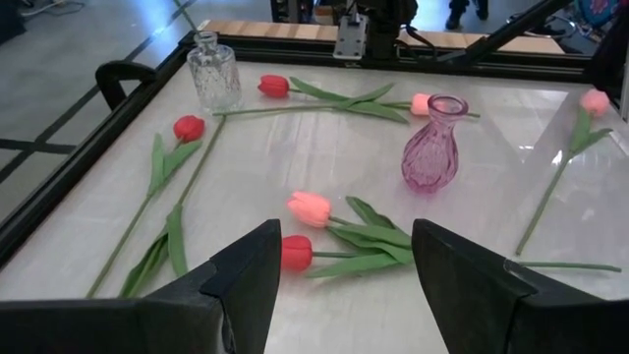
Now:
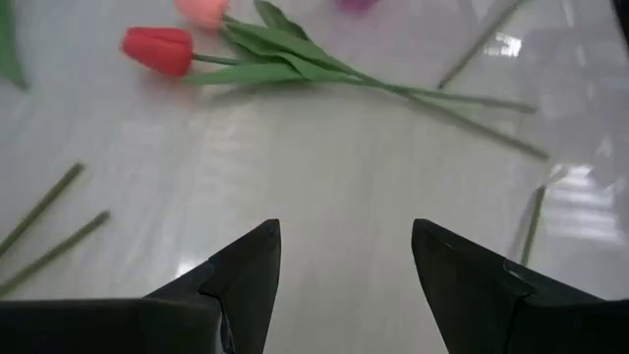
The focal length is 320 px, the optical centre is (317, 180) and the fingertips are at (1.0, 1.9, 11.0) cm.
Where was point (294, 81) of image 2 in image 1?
[391, 265]
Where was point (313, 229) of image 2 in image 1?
out of view
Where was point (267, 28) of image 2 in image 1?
[366, 225]
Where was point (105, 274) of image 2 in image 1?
out of view
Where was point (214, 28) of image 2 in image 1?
[323, 226]
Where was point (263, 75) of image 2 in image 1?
[368, 265]
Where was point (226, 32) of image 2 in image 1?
[332, 230]
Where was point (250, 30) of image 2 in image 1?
[353, 230]
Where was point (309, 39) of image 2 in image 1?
[397, 228]
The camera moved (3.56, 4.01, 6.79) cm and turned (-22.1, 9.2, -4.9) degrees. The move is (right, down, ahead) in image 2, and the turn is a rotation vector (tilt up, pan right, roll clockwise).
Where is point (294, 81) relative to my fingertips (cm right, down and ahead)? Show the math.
Match in image 1: (391, 265)
Lens distortion: small
Corrected for the turn = (391, 265) rotated by (22.1, -9.2, 4.9) degrees = (335, 142)
Parallax in y = 142 - 81 = 61 px
Pixels from centre = 142 - 180 = -38 px
Depth = (focal length * move down - pixels from centre * move ahead) / parallax = (320 * 4.01 - (-38) * 6.79) / 61 = (1283.2 - (-258.02)) / 61 = 1541.22 / 61 = 25.3 cm
Right of the camera = (x - centre x) * depth / focal length = (294 - 317) * 25.3 / 320 = -1.8 cm
Down from the camera = (y - centre y) * depth / focal length = (81 - 180) * 25.3 / 320 = -7.8 cm
From the fingertips = (right, down, depth) - fingertips = (-1.8, -7.8, 25.3) - (1.0, 1.9, 11.0) = (-2.8, -9.7, 14.3) cm
Between the fingers? no
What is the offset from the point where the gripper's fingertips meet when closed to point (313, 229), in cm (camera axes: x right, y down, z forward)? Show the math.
Match in image 1: out of view, so can't triangulate
Depth ≈ 21.5 cm
Right of the camera = (x - centre x) * depth / focal length = (313 - 317) * 21.5 / 320 = -0.3 cm
Down from the camera = (y - centre y) * depth / focal length = (229 - 180) * 21.5 / 320 = 3.3 cm
From the fingertips = (right, down, depth) - fingertips = (-0.3, 3.3, 21.5) - (1.0, 1.9, 11.0) = (-1.3, 1.4, 10.5) cm
Between the fingers? no
